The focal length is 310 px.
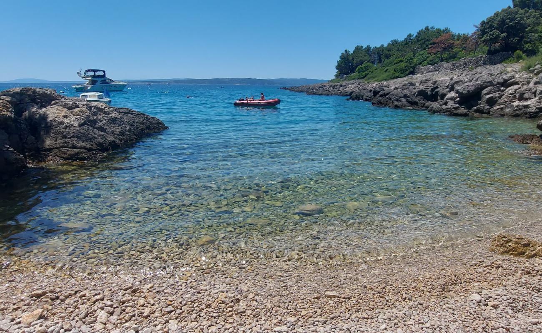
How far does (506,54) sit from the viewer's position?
4872 cm

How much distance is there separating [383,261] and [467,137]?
51.7ft

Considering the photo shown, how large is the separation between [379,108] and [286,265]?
37.1m

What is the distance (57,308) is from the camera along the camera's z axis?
15.1 ft

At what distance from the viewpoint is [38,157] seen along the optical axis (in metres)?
13.3

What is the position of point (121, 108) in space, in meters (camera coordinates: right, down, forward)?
(-10.15, -3.91, 20.98)

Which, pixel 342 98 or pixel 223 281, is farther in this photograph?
pixel 342 98

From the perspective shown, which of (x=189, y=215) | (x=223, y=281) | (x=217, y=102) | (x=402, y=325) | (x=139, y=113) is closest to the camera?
(x=402, y=325)

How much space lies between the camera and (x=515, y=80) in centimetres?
2892

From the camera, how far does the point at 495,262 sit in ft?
18.5

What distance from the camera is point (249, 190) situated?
9.68 m

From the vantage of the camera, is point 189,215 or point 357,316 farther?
point 189,215

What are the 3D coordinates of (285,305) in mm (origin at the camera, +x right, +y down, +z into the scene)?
(222, 2083, 4641)

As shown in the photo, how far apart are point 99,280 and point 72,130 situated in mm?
11721

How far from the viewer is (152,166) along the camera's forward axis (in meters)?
12.6

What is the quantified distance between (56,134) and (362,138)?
15.9 metres

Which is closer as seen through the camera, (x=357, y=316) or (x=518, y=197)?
(x=357, y=316)

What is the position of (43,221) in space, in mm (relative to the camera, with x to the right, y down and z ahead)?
(-5567, 1340, 7570)

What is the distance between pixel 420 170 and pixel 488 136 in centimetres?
986

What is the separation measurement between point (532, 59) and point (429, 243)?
1577 inches

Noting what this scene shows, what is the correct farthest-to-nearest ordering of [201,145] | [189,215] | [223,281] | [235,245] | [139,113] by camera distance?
[139,113] > [201,145] > [189,215] > [235,245] > [223,281]

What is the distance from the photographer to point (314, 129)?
2353 centimetres

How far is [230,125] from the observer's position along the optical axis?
25.3 meters
